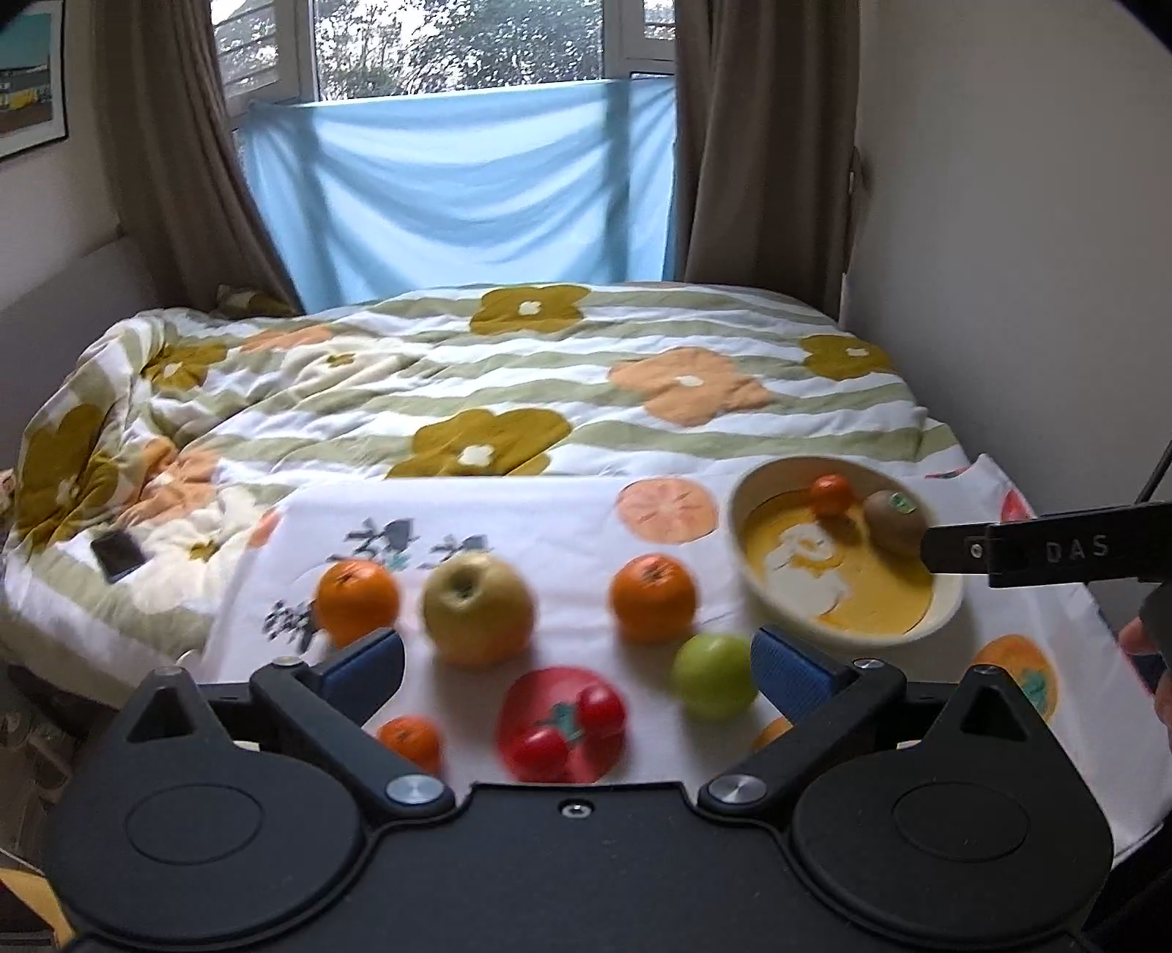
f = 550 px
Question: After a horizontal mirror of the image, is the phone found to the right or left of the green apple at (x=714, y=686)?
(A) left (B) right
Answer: (B) right

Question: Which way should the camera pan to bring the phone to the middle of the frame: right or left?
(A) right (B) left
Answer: (B) left

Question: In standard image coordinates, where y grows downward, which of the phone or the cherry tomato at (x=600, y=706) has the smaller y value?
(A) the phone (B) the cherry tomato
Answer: (A) the phone

